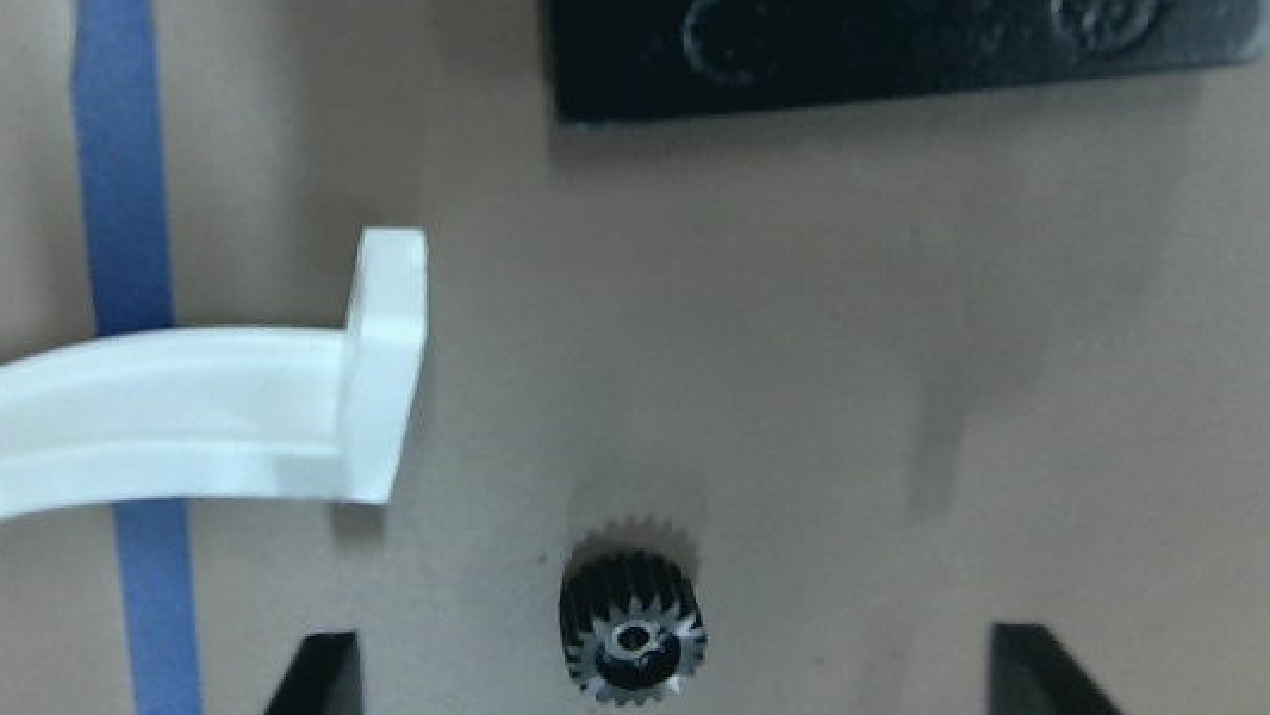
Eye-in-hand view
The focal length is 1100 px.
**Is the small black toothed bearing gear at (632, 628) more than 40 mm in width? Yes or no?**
No

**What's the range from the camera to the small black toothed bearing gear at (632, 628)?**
Around 17.0 cm

